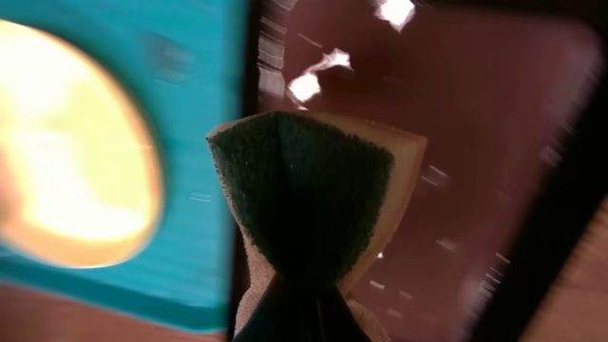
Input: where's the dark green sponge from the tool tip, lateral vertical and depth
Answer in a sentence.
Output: The arm brings its fingertips to the dark green sponge by translating the gripper 1 millimetre to the right, 36 millimetres up and 2 millimetres forward.
